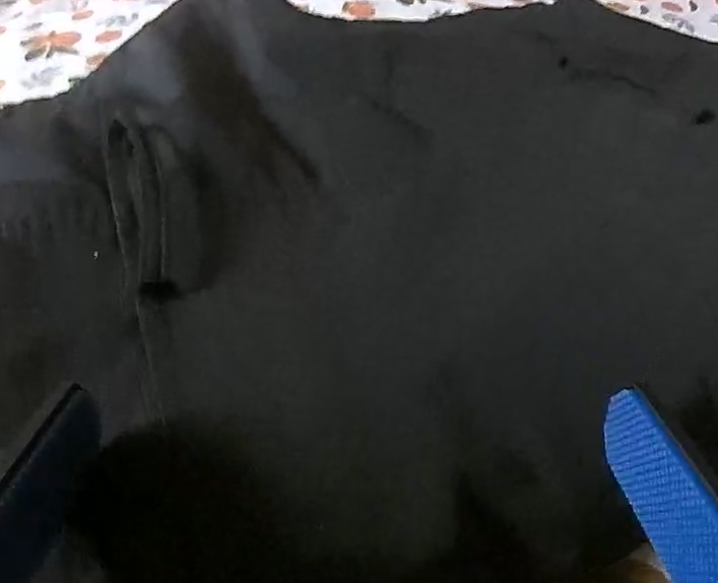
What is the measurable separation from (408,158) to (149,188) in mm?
89

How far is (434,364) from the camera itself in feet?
0.465

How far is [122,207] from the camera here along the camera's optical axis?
0.584 ft

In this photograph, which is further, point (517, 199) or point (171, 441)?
point (517, 199)

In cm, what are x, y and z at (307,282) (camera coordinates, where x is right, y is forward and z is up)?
(-1.4, 16.5, 0.2)

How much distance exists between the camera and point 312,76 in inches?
10.04

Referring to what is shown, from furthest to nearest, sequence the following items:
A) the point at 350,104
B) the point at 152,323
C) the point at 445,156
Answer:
the point at 350,104
the point at 445,156
the point at 152,323

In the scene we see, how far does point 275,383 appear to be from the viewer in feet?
0.447

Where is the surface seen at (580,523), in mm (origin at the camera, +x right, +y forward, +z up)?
(46, 120, -50)

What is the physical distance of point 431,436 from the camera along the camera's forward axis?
5.06 inches

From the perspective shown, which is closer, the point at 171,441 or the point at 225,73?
the point at 171,441

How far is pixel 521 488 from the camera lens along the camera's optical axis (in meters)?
0.123

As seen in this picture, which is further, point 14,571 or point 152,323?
point 152,323

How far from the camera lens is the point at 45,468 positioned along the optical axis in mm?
90

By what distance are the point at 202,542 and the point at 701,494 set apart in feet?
0.287

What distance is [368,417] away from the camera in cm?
13.1

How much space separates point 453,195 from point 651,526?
12.8 centimetres

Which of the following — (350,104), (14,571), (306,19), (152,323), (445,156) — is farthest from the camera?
(306,19)

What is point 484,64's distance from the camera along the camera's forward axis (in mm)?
263

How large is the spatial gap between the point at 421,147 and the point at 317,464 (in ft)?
0.440

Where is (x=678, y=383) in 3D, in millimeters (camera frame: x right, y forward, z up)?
(77, 137, -24)

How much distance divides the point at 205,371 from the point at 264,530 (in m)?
0.040

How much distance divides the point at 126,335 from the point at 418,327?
2.79 inches
